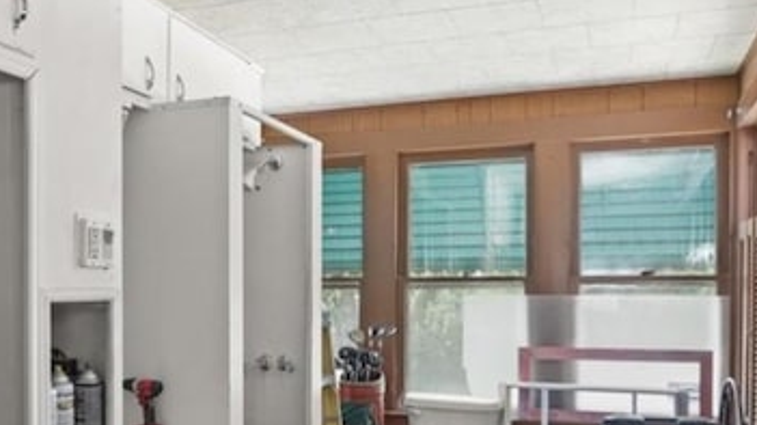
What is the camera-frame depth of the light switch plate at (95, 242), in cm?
181.6
